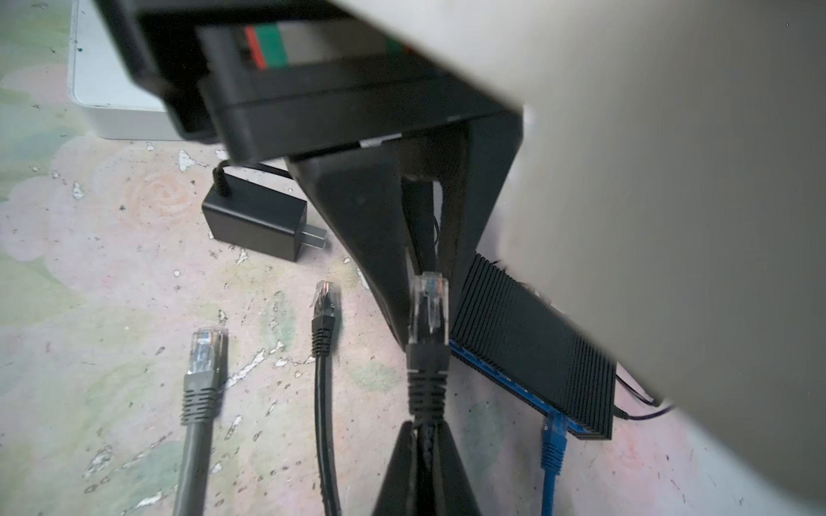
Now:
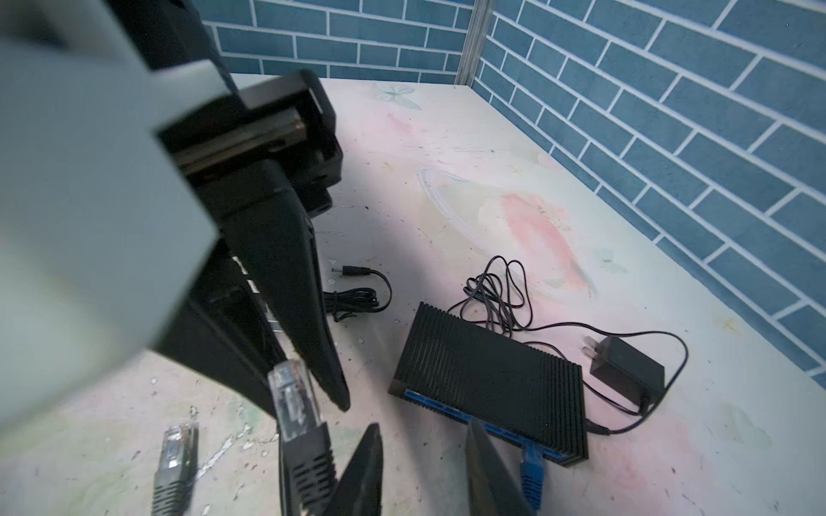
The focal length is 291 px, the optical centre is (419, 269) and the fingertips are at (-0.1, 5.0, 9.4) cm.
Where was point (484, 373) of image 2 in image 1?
[525, 338]
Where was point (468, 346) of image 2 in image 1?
[511, 307]
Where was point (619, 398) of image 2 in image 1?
[636, 386]
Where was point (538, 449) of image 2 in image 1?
[564, 421]
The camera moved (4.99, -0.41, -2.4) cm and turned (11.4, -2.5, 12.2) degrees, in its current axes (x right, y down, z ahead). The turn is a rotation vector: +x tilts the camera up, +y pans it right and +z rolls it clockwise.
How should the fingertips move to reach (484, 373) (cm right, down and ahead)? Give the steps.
Match in image 1: (525, 338)
Lens distortion: small
Corrected for the turn = (525, 338) rotated by (-11.4, 2.5, -12.2) degrees = (567, 376)
Shift in x = 567 - 484 = 83 px
Pixels from centre = 567 - 419 = 148 px
Depth = (focal length × move right - pixels from centre × move ahead) / shift = (291 × 4.99 - 148 × (-2.4)) / 83 = (1452.09 - (-355.2)) / 83 = 1807.29 / 83 = 21.8 cm
Right of the camera ≈ 4.8 cm
Down from the camera ≈ 7.2 cm
From the fingertips = (right, down, depth) - fingertips = (4.8, 7.2, 21.8) - (-0.1, 5.0, 9.4) = (4.9, 2.2, 12.4) cm
Is that point where the fingertips would close? no
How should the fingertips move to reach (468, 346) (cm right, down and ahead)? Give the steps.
Match in image 1: (511, 307)
Lens distortion: small
Corrected for the turn = (511, 307) rotated by (-11.4, 2.5, -12.2) degrees = (542, 346)
Shift in x = 542 - 468 = 74 px
Pixels from centre = 542 - 419 = 123 px
Depth = (focal length × move right - pixels from centre × move ahead) / shift = (291 × 4.99 - 123 × (-2.4)) / 74 = (1452.09 - (-295.2)) / 74 = 1747.29 / 74 = 23.6 cm
Right of the camera ≈ 3.9 cm
Down from the camera ≈ 5.8 cm
From the fingertips = (right, down, depth) - fingertips = (3.9, 5.8, 23.6) - (-0.1, 5.0, 9.4) = (4.0, 0.8, 14.2) cm
Is that point where the fingertips would close? no
